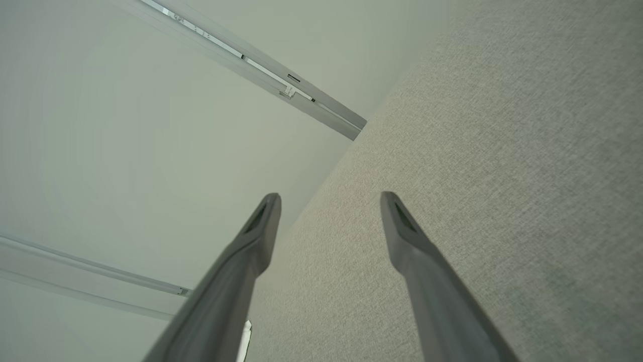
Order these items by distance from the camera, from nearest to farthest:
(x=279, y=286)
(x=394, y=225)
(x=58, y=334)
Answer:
(x=394, y=225) → (x=279, y=286) → (x=58, y=334)

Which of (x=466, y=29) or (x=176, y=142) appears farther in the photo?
(x=176, y=142)

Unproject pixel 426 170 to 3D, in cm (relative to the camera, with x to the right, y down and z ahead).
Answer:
(10.3, -0.8, 23.8)

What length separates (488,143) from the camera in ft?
0.637

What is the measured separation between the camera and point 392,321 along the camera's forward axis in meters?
0.199

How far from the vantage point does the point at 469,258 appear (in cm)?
16.9

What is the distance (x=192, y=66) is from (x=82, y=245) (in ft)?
2.752

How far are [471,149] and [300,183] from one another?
2.145 ft

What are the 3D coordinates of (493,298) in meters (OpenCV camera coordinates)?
(0.106, 0.073, 0.147)

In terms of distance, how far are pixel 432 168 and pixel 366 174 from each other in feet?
0.361

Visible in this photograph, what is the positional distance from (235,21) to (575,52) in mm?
640

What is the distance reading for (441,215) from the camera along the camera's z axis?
7.93 inches

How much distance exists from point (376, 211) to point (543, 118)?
0.164m

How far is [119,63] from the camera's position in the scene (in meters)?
0.615

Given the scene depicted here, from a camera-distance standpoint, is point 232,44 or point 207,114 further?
point 207,114

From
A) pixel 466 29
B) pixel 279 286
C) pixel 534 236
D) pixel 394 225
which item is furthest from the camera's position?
pixel 279 286

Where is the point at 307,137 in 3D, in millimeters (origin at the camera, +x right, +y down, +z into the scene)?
(-38, -127, 744)

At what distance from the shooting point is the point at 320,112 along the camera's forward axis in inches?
27.95

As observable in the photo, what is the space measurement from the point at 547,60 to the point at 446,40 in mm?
169

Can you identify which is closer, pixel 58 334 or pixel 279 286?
pixel 279 286

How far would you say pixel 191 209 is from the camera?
2.830 feet

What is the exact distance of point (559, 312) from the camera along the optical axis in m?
0.120

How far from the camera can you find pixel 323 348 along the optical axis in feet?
0.836
